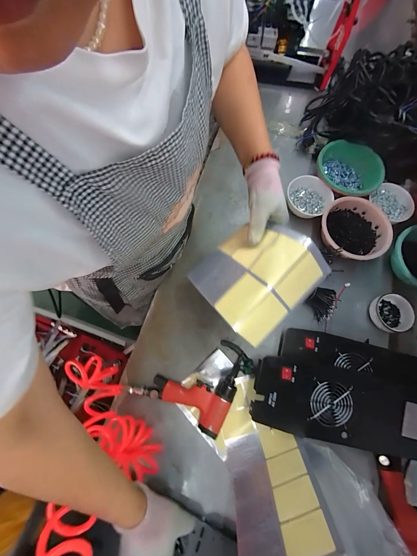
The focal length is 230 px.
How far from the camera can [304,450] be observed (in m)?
0.446

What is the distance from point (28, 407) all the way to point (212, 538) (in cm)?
47.5

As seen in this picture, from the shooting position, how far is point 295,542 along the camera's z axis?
0.427 m

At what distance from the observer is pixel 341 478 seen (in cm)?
41.5

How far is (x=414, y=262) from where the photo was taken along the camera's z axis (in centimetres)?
65.4

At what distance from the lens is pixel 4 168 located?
0.135 m

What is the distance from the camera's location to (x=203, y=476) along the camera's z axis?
501mm

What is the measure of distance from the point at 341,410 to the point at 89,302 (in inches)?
22.33

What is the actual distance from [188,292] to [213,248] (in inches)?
5.85

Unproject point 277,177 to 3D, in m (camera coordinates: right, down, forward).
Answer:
(0.106, -0.155, 0.352)

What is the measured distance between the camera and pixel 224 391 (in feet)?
1.643

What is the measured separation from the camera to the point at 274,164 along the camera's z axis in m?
0.350

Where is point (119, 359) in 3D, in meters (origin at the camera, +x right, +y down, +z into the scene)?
(-0.388, 0.353, 0.992)

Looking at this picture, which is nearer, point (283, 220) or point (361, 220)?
point (283, 220)

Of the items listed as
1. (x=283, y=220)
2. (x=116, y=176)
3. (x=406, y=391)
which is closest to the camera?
(x=116, y=176)

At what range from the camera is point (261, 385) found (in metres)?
0.474

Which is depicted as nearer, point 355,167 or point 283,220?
point 283,220

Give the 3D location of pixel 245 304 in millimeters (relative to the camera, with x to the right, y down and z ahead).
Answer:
(51, 37, 313)

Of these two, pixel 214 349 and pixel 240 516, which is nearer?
pixel 240 516

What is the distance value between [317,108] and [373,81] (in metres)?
0.183

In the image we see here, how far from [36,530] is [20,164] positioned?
71.8cm

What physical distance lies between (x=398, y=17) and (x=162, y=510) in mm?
1993

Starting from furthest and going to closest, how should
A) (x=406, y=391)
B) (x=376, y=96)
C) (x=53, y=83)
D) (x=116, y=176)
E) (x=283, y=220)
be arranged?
(x=376, y=96), (x=406, y=391), (x=283, y=220), (x=116, y=176), (x=53, y=83)
